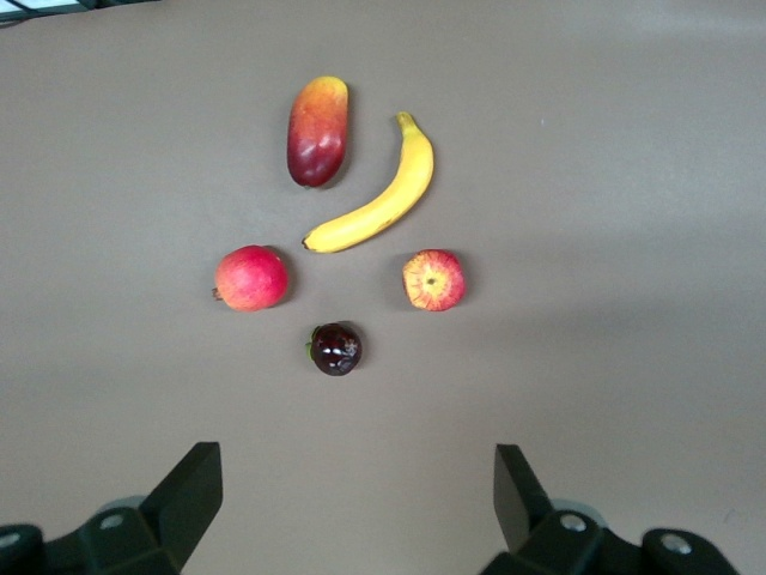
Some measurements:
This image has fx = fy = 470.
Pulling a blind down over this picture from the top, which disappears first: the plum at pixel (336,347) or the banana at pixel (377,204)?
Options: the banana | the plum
the banana
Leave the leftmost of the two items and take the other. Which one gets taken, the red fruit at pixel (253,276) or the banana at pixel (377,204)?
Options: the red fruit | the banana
the banana
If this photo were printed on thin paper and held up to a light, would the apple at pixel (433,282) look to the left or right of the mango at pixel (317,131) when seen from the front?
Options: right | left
right
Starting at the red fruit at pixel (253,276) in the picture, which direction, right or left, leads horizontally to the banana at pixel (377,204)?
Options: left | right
right
